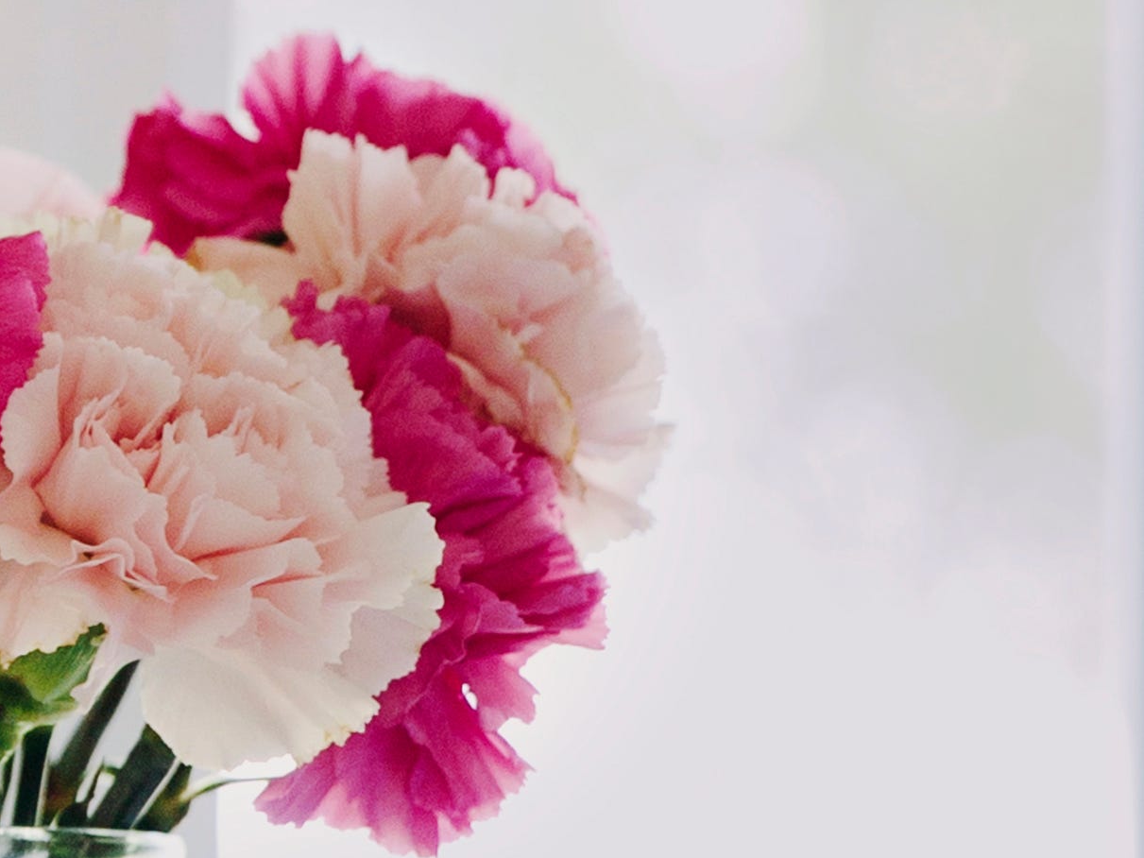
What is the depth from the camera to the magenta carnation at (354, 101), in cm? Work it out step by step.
Edges: (112, 201), (532, 132)
Real size across the line of sight: about 6.1 cm
Size in pixels = sqrt((532 - 112)^2 + (201 - 132)^2) = 426 px
Focal length: about 8530 px
Depth = focal length * real size / size in pixels = 8530 * 6.1 / 426 = 122.1 cm
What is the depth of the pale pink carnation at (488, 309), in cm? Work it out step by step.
Edges: (307, 133), (654, 472)
Real size across the line of sight: about 6.8 cm
Size in pixels = sqrt((654 - 307)^2 + (472 - 133)^2) = 485 px
Depth = focal length * real size / size in pixels = 8530 * 6.8 / 485 = 119.6 cm
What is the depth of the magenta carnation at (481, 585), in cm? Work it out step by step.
Edges: (432, 338), (401, 850)
Real size across the line of sight: about 7.1 cm
Size in pixels = sqrt((432 - 401)^2 + (850 - 338)^2) = 513 px
Depth = focal length * real size / size in pixels = 8530 * 7.1 / 513 = 118.1 cm
